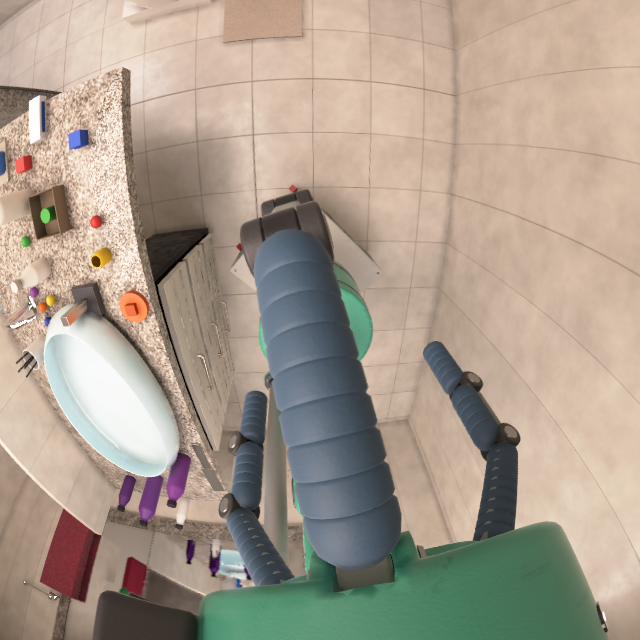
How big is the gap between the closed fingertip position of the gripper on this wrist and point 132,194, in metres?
0.771

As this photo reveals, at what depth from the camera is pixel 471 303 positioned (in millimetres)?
1425

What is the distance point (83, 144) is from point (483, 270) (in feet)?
5.366

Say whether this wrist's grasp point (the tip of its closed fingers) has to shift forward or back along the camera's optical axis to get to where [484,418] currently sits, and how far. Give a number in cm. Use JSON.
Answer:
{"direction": "back", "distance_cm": 4.9}

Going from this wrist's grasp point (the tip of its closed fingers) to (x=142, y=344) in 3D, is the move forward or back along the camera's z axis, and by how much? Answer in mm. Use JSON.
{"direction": "forward", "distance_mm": 678}

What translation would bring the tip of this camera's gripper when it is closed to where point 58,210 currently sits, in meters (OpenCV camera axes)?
(-0.735, -0.312, 0.384)

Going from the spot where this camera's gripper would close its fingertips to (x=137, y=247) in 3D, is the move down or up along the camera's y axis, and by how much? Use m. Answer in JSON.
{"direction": "up", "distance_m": 0.207}

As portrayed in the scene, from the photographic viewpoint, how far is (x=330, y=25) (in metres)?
0.982

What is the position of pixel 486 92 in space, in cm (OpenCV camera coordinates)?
(78.4, -107.1, 95.2)

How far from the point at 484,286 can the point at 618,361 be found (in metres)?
0.802

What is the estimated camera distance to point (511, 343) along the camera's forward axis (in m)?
1.101

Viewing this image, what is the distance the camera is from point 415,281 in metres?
1.770

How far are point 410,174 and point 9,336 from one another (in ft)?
6.905

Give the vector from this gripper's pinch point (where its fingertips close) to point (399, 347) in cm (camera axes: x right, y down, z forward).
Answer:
(54.8, 18.5, 184.1)

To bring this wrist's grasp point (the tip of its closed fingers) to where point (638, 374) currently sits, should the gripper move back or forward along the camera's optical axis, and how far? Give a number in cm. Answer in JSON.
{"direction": "forward", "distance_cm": 29.1}

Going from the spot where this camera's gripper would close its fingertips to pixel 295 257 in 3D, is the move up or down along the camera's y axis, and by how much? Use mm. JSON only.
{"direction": "up", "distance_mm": 18}

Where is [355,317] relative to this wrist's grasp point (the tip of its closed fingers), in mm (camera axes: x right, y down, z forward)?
(95, -14, 668)

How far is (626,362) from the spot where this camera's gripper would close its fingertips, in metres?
0.935

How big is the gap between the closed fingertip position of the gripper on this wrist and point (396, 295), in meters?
1.707

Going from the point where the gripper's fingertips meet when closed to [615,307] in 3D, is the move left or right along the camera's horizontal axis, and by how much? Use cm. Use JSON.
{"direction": "right", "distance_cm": 85.4}
